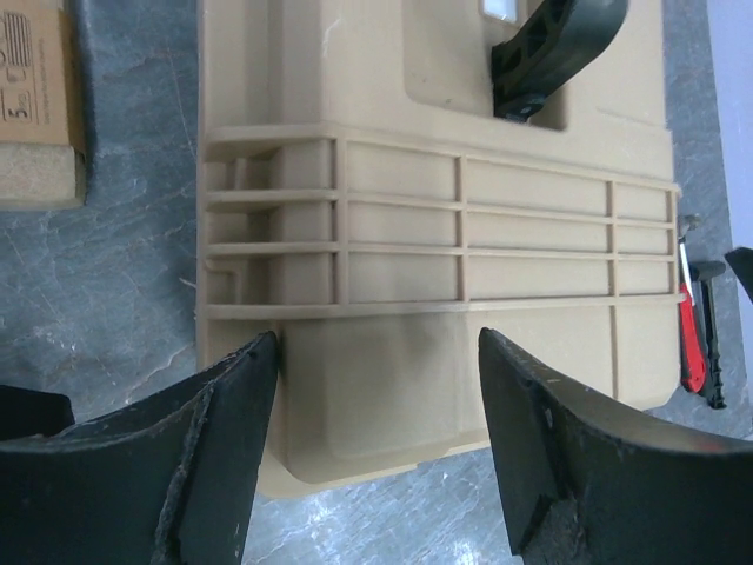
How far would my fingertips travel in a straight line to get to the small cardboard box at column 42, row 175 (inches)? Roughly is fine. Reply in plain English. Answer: Distance from the fingertips to the small cardboard box at column 42, row 175: 9 inches.
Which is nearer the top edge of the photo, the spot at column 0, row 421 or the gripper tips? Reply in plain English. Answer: The gripper tips are closer to the top edge than the spot at column 0, row 421.
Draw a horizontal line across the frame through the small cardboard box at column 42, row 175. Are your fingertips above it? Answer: No.
